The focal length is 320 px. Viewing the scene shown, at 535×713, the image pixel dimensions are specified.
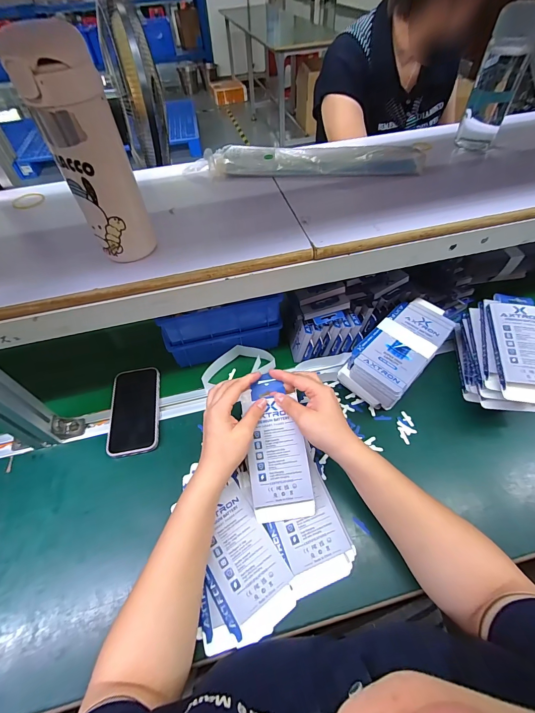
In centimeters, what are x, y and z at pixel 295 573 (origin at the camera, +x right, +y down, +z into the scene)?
(3.3, 25.8, 37.9)

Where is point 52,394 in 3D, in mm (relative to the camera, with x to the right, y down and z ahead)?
(-465, 82, 691)

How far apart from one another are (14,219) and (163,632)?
618 mm

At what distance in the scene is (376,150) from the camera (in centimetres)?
52.0

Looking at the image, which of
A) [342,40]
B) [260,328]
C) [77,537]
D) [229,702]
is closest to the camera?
[229,702]

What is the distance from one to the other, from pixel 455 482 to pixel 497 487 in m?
0.051

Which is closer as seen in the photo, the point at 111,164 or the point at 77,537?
the point at 111,164

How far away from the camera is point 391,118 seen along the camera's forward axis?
0.833 m

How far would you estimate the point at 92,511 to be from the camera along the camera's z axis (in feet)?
1.421

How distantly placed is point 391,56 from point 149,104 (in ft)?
1.920

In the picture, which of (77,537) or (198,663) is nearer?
(198,663)

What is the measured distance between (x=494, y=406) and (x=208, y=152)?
0.574m

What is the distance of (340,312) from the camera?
0.506 metres

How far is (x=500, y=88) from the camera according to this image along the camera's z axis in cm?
43.7

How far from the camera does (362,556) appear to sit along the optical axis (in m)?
0.390

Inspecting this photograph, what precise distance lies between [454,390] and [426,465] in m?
0.143

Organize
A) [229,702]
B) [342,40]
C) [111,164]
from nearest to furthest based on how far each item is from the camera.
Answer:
[229,702] → [111,164] → [342,40]

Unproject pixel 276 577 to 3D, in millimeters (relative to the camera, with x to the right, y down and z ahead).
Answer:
(11, 261, 377)

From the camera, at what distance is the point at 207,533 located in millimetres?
365

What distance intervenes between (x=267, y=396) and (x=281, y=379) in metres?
0.031

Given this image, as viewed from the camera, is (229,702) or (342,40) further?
(342,40)

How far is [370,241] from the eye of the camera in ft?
1.278

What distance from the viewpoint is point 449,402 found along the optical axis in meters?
0.505
